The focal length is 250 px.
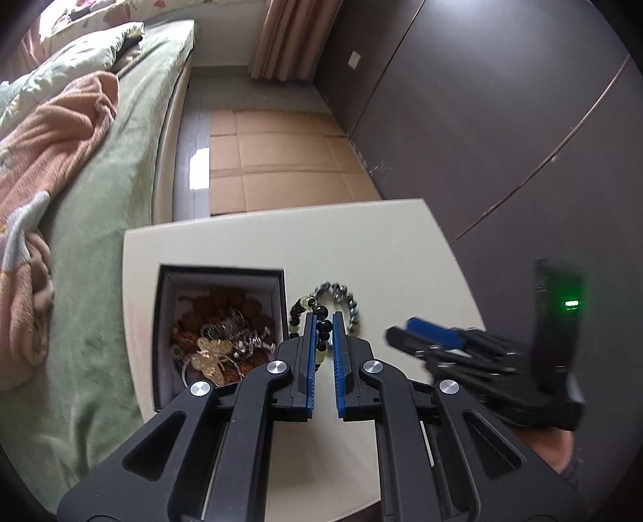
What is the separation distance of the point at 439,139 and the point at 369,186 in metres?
0.411

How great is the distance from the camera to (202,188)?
800 millimetres

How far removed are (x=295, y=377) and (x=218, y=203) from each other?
2.716ft

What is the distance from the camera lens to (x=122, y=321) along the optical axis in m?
0.188

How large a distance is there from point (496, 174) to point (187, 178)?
1.032 m

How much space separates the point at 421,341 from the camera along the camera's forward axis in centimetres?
17.6

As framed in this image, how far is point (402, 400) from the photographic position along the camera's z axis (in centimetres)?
6.2

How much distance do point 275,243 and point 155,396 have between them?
7.94 inches

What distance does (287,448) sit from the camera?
0.179 m

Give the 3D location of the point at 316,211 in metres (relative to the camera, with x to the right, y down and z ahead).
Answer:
(-0.006, -0.059, 0.315)

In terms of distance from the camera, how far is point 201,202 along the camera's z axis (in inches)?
30.43

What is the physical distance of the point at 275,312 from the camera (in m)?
0.212

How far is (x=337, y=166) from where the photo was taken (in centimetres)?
105.4

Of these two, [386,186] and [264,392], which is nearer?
[264,392]

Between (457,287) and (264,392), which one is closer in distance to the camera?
(264,392)

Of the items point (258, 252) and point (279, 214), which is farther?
point (279, 214)

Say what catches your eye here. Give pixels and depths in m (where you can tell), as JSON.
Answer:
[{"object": "grey-green bracelet", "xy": [354, 311]}, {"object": "box", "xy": [221, 271], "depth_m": 0.190}, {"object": "dark wall", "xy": [502, 121], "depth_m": 0.469}]

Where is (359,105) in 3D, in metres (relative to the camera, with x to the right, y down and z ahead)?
(0.187, -0.754, 1.046)
